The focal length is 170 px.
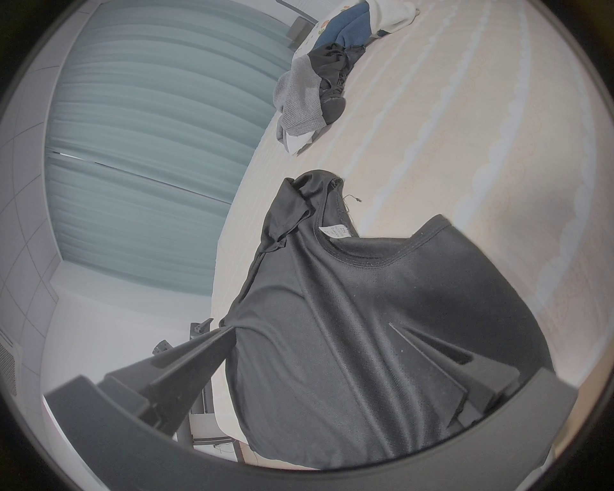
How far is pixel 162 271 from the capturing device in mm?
1773

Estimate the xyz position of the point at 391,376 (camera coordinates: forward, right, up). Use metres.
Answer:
(0.096, 0.064, -0.098)

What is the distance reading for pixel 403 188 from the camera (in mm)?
138

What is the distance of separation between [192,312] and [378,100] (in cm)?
280.3

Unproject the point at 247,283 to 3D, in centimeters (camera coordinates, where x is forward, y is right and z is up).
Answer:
(40.0, -15.0, -9.4)

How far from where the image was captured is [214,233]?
1.702m

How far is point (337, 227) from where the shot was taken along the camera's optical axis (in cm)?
17.7

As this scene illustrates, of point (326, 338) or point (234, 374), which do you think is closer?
point (326, 338)

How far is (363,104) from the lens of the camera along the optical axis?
8.19 inches

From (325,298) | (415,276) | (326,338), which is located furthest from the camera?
(325,298)

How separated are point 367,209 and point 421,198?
2.29 inches

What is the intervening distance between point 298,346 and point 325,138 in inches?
13.50

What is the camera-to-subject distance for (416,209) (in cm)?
12.5

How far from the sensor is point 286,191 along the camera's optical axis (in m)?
0.258

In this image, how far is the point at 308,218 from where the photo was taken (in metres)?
0.242

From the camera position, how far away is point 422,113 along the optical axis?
0.125 meters

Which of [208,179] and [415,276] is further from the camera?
[208,179]

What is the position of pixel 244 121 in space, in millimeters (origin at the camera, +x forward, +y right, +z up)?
(1131, -515, 1033)

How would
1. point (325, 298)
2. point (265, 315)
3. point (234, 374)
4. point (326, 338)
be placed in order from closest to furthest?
point (326, 338), point (325, 298), point (265, 315), point (234, 374)

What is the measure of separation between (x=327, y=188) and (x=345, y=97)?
22.5cm

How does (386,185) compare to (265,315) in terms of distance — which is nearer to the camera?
(386,185)

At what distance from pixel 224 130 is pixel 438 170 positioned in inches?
61.77

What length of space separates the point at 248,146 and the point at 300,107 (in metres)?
1.307
